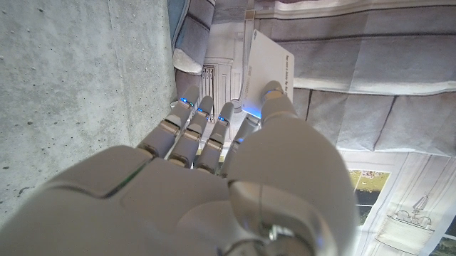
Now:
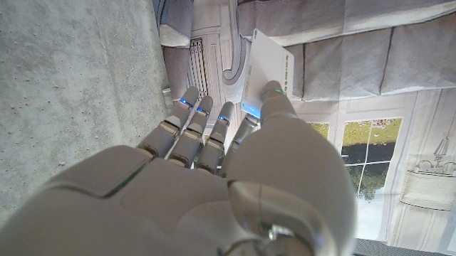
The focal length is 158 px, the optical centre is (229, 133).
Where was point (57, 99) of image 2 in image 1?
[78, 133]
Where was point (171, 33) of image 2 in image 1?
[185, 58]
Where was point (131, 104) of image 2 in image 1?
[141, 123]
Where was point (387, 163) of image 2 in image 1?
[370, 207]
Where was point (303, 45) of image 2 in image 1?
[310, 91]
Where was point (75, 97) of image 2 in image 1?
[93, 128]
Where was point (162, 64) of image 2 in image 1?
[172, 79]
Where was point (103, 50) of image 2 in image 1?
[120, 79]
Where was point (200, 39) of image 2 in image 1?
[212, 67]
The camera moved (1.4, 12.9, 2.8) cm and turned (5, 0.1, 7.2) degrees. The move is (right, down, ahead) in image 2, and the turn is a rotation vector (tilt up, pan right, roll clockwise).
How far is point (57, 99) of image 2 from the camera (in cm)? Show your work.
In image 1: (78, 133)
Lens distortion: small
With the camera's turn undone = (78, 133) rotated by (-5, -0.1, -7.2) degrees = (78, 166)
Disparity in y = 166 - 99 = 67 px
Pixels from centre = 166 - 133 = 33 px
Depth = (focal length * move down - pixels from centre * move ahead) / disparity = (158 * 12.9 - 33 * 2.8) / 67 = (2038.2 - 92.4) / 67 = 1945.8 / 67 = 29.0 cm
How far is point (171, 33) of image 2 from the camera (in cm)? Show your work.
In image 1: (185, 58)
Lens distortion: small, but non-square pixels can throw off triangulation
Estimated depth: about 47.8 cm
